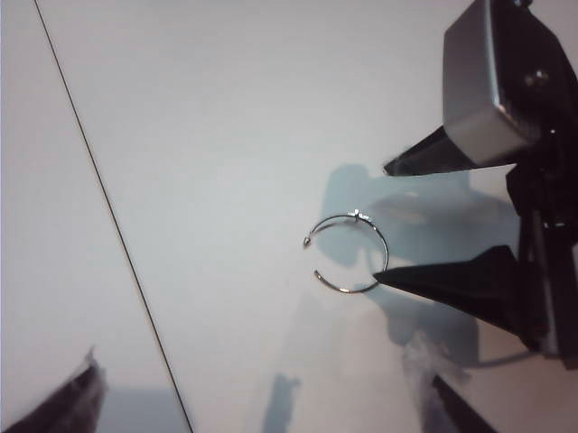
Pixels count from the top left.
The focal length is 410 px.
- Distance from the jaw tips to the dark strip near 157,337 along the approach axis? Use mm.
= 104
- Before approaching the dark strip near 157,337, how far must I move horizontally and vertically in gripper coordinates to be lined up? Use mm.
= left: 70; down: 92
